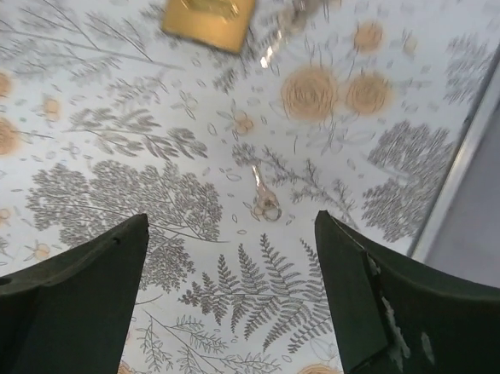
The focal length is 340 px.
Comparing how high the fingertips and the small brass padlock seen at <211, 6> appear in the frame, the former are lower.
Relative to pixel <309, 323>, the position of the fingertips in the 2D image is higher.
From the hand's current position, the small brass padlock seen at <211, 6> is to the left.
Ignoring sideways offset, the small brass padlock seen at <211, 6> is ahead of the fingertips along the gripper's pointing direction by 148 mm.
